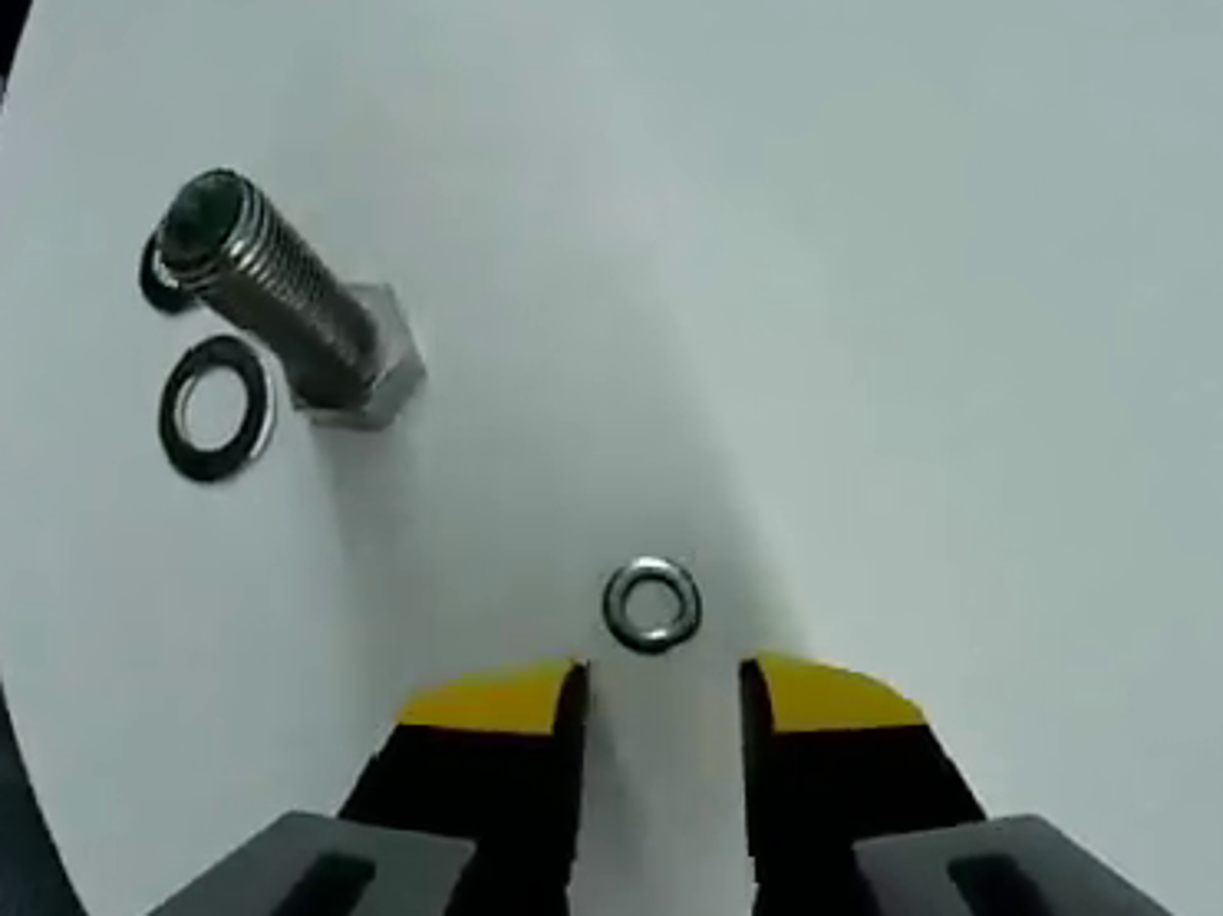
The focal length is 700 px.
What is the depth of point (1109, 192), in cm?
16.3
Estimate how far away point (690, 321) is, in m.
0.15
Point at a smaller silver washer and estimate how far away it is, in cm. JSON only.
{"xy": [641, 634], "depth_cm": 13.0}
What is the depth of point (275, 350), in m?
0.11
